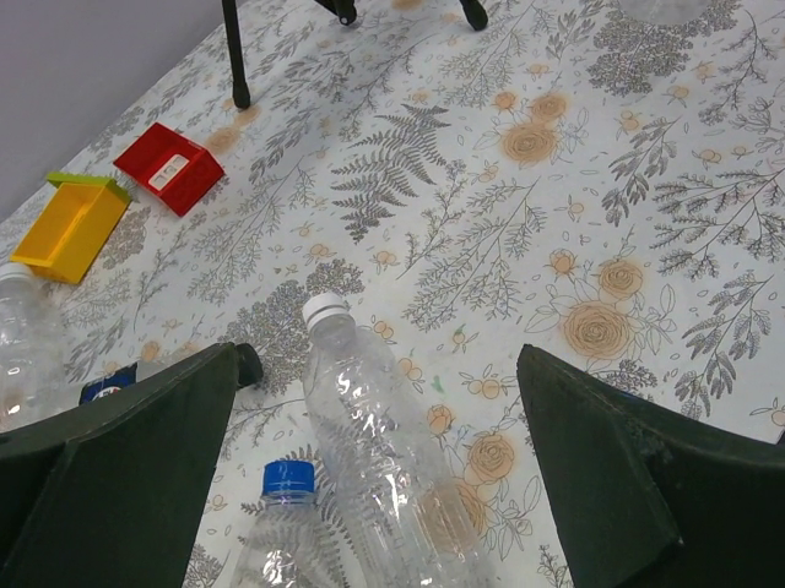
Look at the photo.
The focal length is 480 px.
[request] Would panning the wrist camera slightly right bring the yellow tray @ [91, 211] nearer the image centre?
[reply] no
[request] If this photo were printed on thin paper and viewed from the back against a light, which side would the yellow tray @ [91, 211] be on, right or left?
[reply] right
